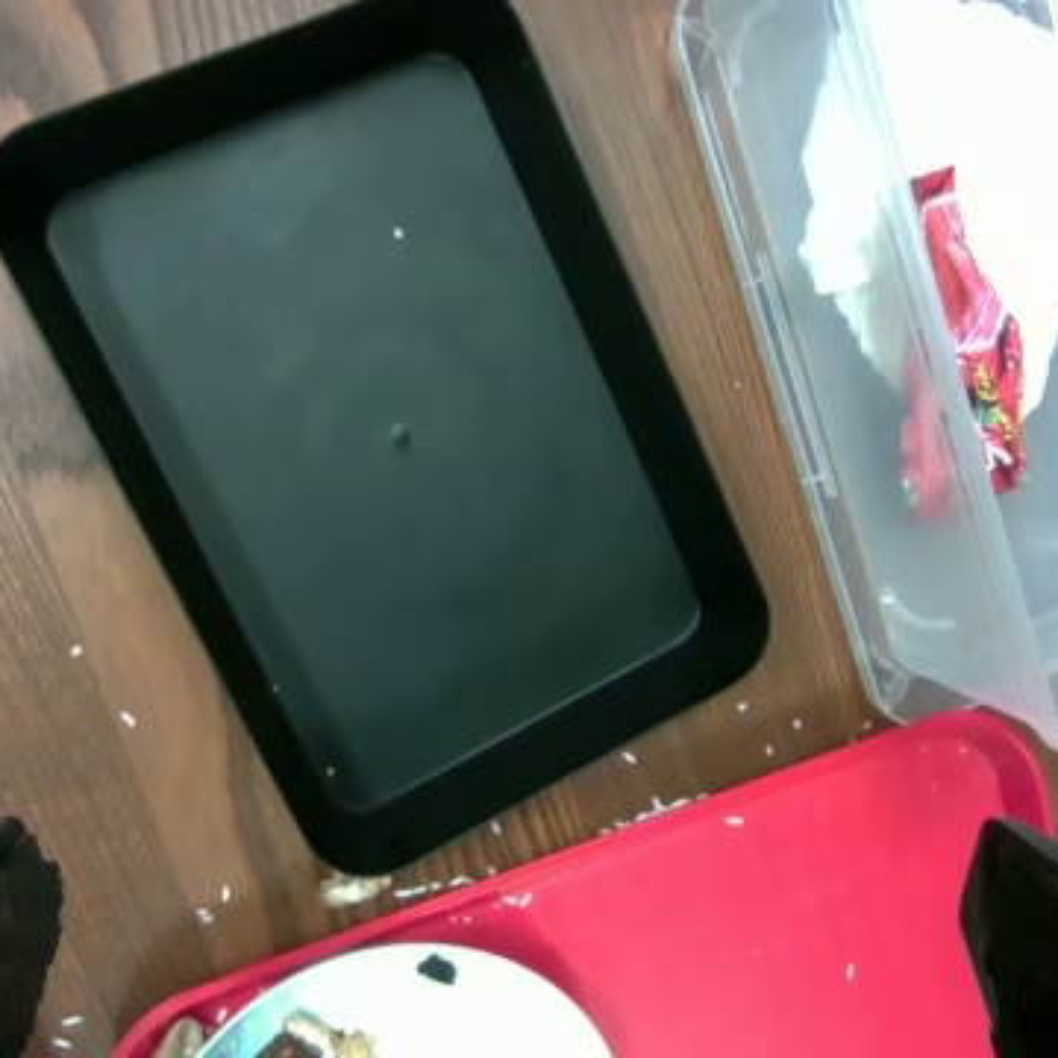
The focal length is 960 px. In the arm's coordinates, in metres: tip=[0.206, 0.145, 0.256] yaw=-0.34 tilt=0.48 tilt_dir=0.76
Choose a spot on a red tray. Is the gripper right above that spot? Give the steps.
Red tray: pixel (739, 927)
Where the gripper would land: (342, 595)
Gap right in the image ≈ 0.165 m
Gap up in the image ≈ -0.143 m
Image right, in the arm's axes = (cos(yaw), sin(yaw)) = (cos(-0.34), sin(-0.34)) = (0.943, -0.333)
Image up, in the arm's axes = (-sin(yaw), cos(yaw)) = (0.333, 0.943)
Move = gap right × image right + gap up × image up = 0.165 × (0.943, -0.333) + (-0.143) × (0.333, 0.943) = (0.108, -0.190) m
Goal = tip + move = (0.206, 0.145) + (0.108, -0.190) = (0.314, -0.045) m
Length of the move = √(0.108² + (-0.190)²) = 0.219 m
Lined up (within 0.02 m)? 0.219 ≥ 0.02, so no
